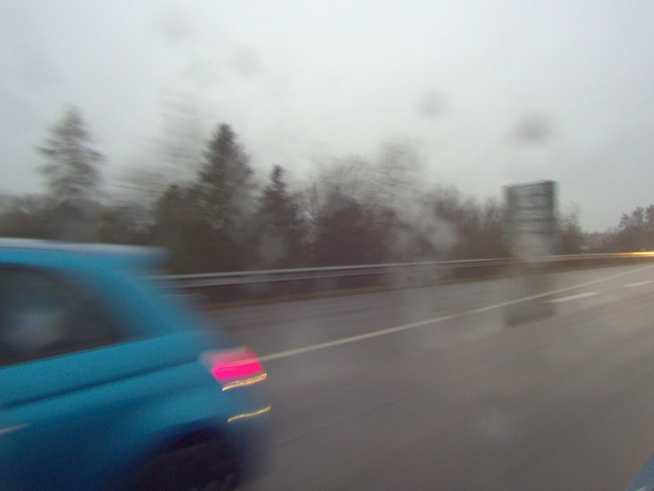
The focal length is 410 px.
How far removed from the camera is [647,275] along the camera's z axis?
1717cm

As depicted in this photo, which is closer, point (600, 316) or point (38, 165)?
point (600, 316)

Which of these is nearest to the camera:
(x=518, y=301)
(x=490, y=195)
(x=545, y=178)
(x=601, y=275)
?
(x=518, y=301)

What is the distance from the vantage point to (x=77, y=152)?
123ft

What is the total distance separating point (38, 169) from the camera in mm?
37887

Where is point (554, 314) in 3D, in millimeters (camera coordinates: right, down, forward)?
(4612, 1344, 8230)

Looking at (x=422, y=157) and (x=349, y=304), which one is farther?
(x=422, y=157)

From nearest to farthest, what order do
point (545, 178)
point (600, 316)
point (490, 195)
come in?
point (600, 316), point (545, 178), point (490, 195)

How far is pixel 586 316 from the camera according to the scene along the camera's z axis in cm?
796

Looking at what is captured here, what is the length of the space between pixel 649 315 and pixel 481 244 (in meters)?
13.3

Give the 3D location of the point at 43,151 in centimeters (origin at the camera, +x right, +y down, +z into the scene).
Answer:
(-2428, -777, 3646)

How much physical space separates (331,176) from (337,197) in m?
2.03

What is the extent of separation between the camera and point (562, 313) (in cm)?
816

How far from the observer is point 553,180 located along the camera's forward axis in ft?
71.1

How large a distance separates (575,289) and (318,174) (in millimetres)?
20478

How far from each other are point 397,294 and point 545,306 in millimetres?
3602

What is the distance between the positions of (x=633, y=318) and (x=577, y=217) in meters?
26.7

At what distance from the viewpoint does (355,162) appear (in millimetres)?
31220

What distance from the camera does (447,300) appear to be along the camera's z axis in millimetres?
9991

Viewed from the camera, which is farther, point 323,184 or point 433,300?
point 323,184

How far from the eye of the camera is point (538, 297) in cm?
1046

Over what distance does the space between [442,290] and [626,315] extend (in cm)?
464

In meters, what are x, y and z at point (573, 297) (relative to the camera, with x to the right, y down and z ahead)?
(6.53, 1.31, 10.71)
